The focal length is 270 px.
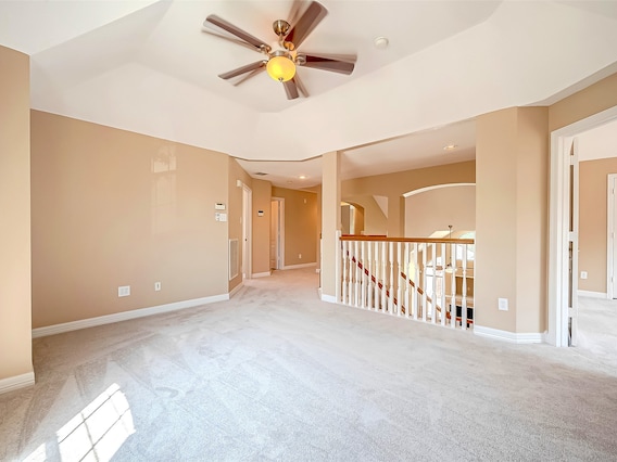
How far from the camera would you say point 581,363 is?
2.22 m

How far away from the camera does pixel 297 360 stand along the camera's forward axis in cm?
227

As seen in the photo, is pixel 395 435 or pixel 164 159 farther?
pixel 164 159

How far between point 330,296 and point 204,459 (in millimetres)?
3084

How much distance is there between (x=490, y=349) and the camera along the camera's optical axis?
2497 millimetres

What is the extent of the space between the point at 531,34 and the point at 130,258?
4642mm

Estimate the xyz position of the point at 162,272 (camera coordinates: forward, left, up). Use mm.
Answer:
(3707, 2010, -576)

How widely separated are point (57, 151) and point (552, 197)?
5.10 m

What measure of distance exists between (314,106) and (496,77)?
6.55ft

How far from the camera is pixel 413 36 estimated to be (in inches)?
91.1

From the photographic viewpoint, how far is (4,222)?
1857 mm

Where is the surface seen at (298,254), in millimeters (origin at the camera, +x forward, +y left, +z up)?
(8323, 317, -725)

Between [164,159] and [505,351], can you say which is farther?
[164,159]

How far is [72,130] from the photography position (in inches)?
117

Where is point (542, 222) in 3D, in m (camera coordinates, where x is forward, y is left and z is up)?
(2.66, -2.34, 0.08)

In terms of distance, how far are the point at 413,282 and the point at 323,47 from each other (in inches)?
119

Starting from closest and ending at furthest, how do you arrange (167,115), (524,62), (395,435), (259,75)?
(395,435) < (524,62) < (259,75) < (167,115)

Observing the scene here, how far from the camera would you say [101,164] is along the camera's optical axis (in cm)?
318

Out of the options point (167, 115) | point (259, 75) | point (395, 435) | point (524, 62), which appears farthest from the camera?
point (167, 115)

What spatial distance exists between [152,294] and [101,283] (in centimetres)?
59

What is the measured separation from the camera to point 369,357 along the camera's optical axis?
234cm

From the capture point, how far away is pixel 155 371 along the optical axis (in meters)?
2.09

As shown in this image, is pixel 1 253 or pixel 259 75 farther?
pixel 259 75
